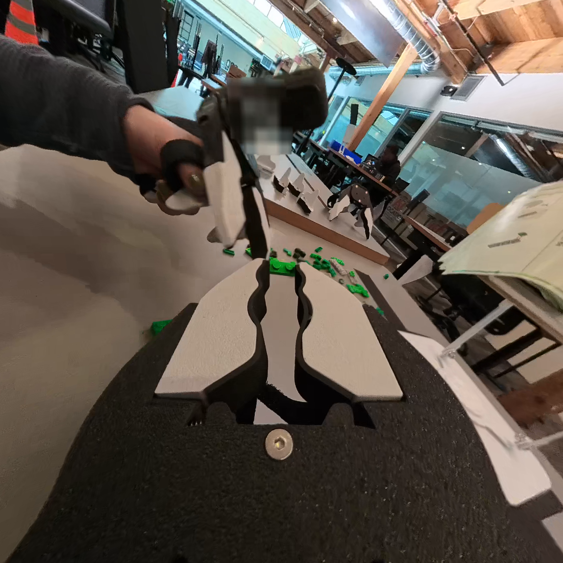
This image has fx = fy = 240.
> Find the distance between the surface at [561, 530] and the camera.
~10.2 inches
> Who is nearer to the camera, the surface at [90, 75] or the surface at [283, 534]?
The surface at [283, 534]
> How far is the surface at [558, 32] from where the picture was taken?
~126.2 inches
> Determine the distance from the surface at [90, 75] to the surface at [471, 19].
~238.8 inches
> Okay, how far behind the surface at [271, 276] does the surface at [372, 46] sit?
~149.7 inches
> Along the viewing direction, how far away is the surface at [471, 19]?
~144.2 inches
